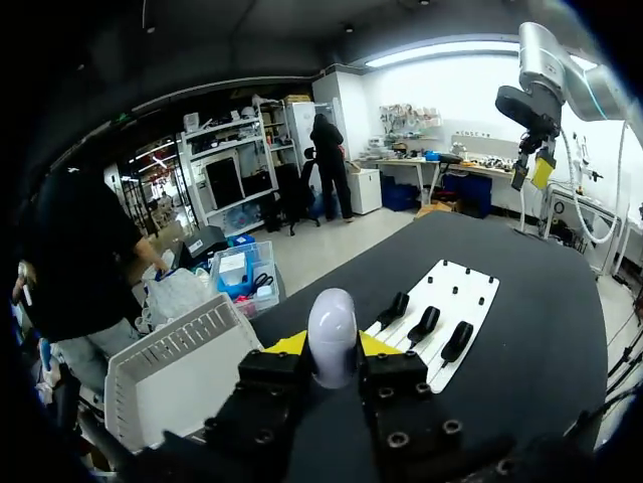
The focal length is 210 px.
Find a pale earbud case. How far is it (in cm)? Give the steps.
Pixel: (332, 320)
Opposite edges: (306, 338), (357, 338)
Size in the image = 357 - 306 = 51 px
True size: about 2.3 cm
Distance from the camera = focal length * true size / size in the image = 210 * 2.3 / 51 = 9.5 cm
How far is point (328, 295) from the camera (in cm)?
11.3
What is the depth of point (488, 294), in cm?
34.1
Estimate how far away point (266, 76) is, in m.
2.400
